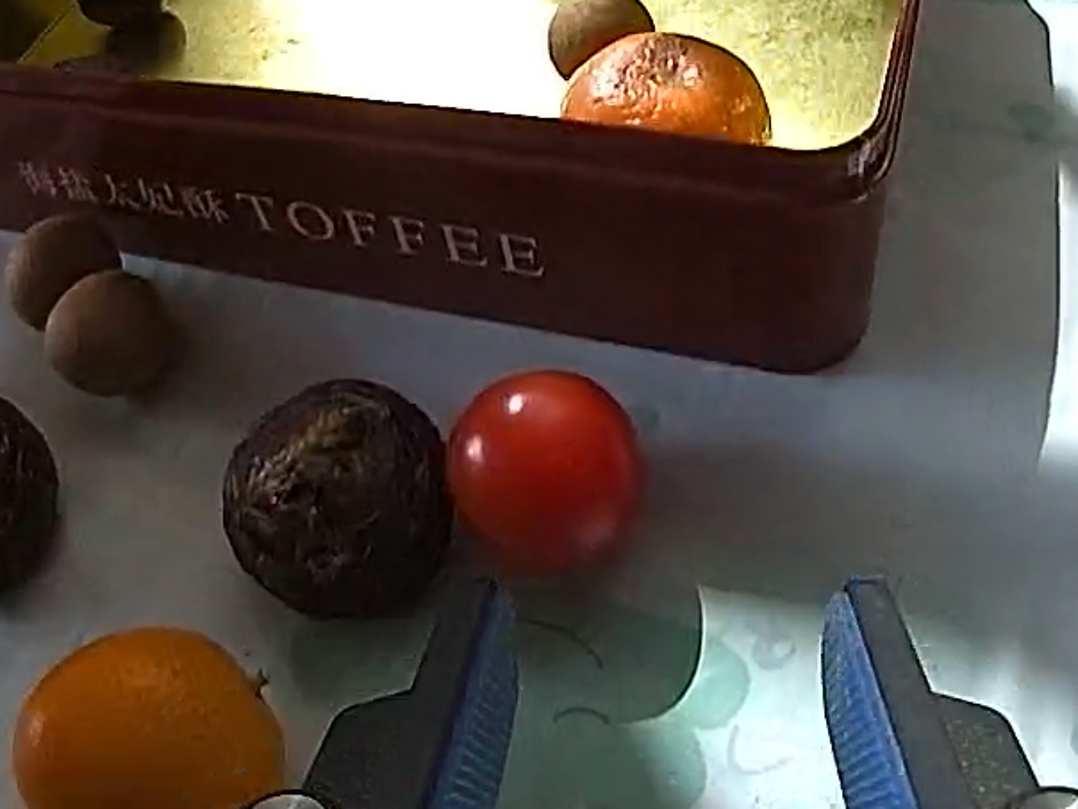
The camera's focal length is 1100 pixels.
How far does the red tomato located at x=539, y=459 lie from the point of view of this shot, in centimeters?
15.7 cm

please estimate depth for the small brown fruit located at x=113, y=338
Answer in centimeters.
18.4 cm

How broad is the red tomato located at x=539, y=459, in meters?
0.028 m

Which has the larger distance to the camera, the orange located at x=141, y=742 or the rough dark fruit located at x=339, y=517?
The rough dark fruit

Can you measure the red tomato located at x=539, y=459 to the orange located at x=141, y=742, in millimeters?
69 mm

